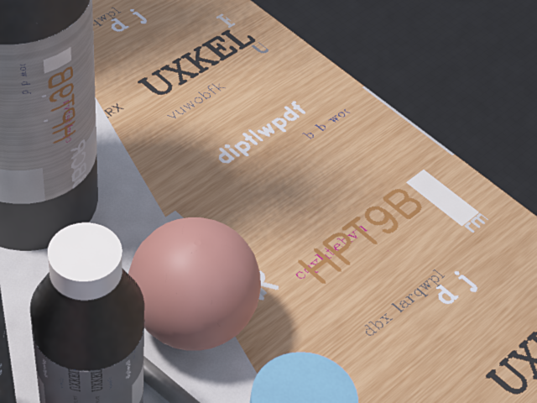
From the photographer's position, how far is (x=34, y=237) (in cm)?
62.9

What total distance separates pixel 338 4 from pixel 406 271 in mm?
1447

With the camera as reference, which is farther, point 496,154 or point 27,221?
point 496,154

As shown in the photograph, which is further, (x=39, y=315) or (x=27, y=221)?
(x=27, y=221)

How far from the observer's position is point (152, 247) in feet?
1.877

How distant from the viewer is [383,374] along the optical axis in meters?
0.610

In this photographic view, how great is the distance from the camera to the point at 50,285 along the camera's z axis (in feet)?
1.608

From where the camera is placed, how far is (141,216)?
0.659m

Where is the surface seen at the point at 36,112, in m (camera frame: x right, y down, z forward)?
(-0.110, -0.042, 0.559)

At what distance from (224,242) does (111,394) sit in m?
0.095

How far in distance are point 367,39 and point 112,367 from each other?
1.546 metres

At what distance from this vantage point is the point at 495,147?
1.862m

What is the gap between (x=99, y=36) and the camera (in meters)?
0.754

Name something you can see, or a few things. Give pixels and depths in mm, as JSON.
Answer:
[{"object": "bottle", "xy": [88, 321], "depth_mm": 488}]

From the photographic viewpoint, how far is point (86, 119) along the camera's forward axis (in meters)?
0.592

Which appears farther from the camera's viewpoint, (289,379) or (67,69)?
(67,69)

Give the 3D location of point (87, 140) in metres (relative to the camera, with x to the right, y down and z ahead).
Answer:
(-0.093, -0.031, 0.605)

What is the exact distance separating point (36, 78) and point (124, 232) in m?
0.134
